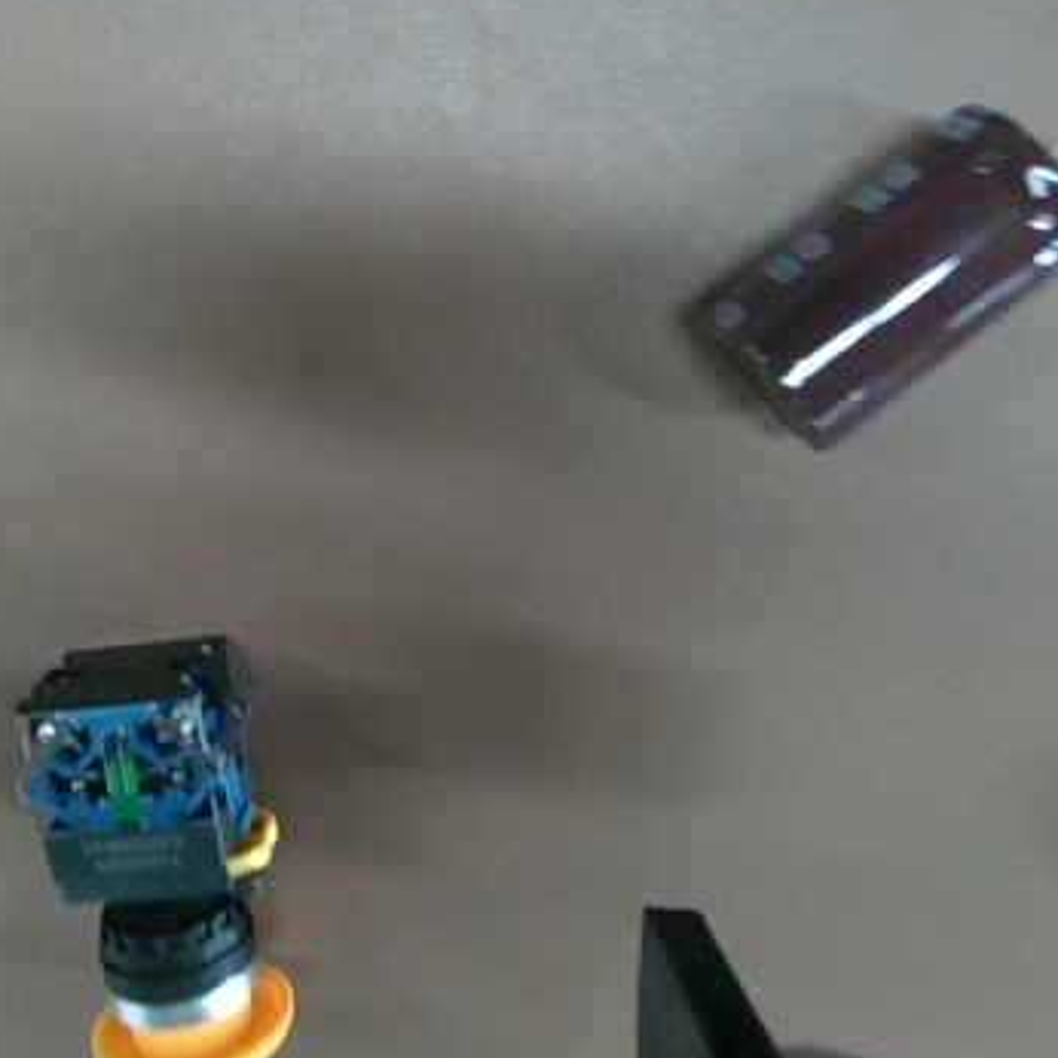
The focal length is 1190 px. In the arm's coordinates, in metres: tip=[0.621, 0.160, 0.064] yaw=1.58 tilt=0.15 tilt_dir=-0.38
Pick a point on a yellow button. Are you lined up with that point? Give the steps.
Yellow button: at (148, 842)
Going straight down, the gripper lands at: (340, 723)
Gap right in the picture ≈ -0.032 m
Gap up in the picture ≈ -0.010 m
Picture right, in the arm's axes = (cos(yaw), sin(yaw)) = (cos(1.58), sin(1.58)) = (-0.009, 1.000)
Picture up, in the arm's axes = (-sin(yaw), cos(yaw)) = (-1.000, -0.009)
Move = gap right × picture right + gap up × picture up = -0.032 × (-0.009, 1.000) + (-0.010) × (-1.000, -0.009) = (0.010, -0.032) m
Target = tip + move = (0.621, 0.160) + (0.010, -0.032) = (0.631, 0.128) m
Length of the move = √(0.010² + (-0.032)²) = 0.034 m
Lined up (within 0.02 m)? 0.034 ≥ 0.02, so no
